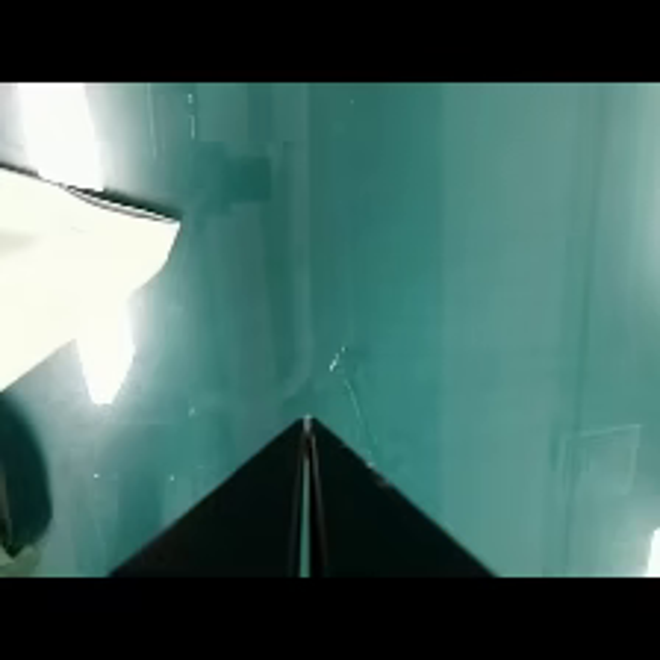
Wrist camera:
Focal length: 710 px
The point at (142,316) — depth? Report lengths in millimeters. about 340 millimeters
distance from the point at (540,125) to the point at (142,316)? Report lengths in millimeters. about 212 millimeters
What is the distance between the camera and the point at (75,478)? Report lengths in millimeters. about 357 millimeters
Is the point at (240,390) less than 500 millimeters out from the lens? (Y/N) Y
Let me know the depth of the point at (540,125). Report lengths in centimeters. about 34.0 centimeters
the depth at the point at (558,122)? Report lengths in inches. about 13.4 inches
